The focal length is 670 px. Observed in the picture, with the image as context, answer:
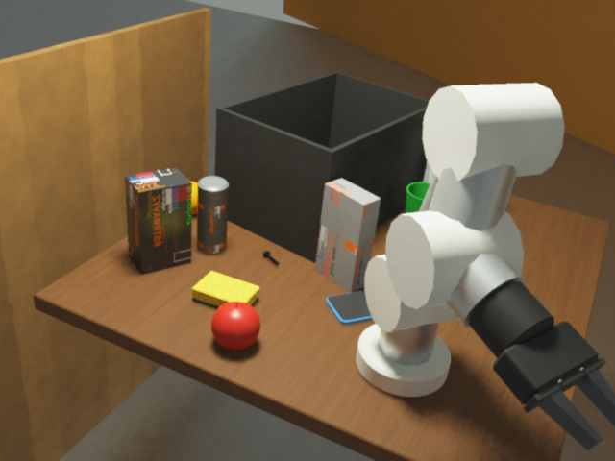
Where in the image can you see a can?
[211,214]

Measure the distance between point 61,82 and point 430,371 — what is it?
35.65 inches

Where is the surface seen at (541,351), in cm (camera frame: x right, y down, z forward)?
(22.6, 11.6, 64.5)

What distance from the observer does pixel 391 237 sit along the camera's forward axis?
2.439 ft

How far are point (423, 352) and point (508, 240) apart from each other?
28.0 centimetres

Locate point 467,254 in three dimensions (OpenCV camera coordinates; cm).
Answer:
(16.3, 2.4, 68.2)

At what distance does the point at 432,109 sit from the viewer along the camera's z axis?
0.732 m

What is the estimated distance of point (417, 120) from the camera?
1308 millimetres

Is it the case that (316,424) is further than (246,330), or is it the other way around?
(246,330)

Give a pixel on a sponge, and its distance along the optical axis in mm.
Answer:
(223,291), 1060 mm

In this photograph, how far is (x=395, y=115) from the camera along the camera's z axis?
1.427 m

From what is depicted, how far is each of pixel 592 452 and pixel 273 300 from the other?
4.157ft

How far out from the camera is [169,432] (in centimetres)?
180.3

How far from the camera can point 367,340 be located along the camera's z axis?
0.973 meters

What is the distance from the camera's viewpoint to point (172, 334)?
0.999 meters

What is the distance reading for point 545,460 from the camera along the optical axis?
852 millimetres

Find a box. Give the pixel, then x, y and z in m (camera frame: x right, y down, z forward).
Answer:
(159, 219), at (-0.241, -0.018, 1.090)

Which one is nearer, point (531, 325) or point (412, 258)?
point (531, 325)

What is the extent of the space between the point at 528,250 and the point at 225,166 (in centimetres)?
61.5

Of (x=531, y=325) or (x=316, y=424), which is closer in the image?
(x=531, y=325)
